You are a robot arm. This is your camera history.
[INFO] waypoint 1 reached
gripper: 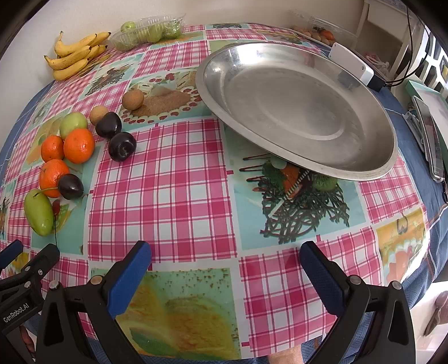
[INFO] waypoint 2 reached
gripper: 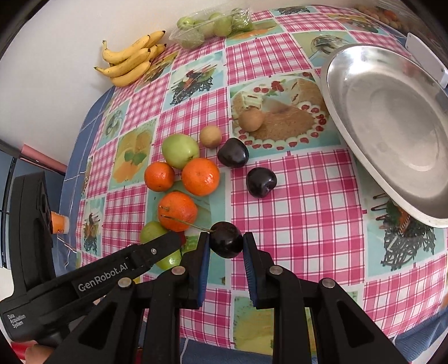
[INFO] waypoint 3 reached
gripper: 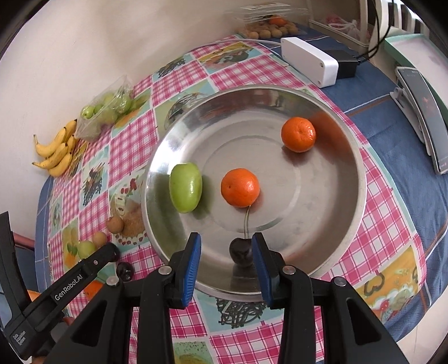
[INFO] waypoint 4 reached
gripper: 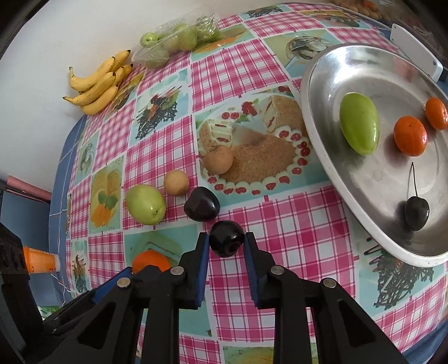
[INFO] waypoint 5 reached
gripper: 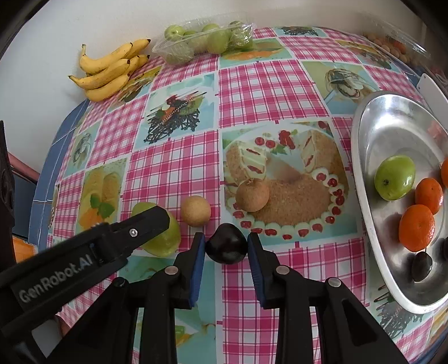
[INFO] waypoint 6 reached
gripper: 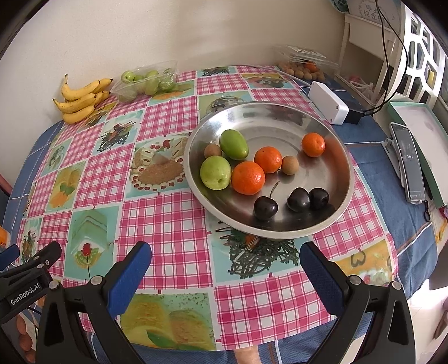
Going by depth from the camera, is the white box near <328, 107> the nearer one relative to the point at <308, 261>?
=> no
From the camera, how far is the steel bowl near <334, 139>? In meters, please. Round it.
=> roughly 0.23 metres
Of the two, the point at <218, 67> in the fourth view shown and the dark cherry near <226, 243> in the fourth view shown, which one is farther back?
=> the point at <218, 67> in the fourth view shown
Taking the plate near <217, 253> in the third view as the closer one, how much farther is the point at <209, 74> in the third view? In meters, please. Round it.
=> roughly 0.12 metres
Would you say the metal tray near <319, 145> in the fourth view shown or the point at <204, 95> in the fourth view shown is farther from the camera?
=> the point at <204, 95> in the fourth view shown
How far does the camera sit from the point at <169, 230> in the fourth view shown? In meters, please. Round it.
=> roughly 0.17 metres
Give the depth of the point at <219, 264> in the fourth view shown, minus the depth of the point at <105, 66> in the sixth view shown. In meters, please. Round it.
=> -0.24 metres
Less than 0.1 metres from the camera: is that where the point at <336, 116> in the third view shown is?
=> no
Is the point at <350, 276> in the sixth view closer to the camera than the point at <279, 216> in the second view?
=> yes
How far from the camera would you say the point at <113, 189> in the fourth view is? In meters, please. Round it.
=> roughly 0.23 metres
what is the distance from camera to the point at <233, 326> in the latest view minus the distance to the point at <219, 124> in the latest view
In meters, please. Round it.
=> roughly -0.14 metres
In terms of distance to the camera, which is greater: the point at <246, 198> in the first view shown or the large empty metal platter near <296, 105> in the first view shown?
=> the large empty metal platter near <296, 105> in the first view shown
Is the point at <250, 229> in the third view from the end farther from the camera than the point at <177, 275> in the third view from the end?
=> yes
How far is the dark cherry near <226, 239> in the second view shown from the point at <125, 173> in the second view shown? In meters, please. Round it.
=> roughly 0.24 metres
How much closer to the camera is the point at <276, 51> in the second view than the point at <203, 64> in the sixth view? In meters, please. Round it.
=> 0.25 metres
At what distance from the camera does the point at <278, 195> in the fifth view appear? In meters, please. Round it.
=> roughly 0.14 metres
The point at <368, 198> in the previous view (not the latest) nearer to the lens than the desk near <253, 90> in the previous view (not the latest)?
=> yes
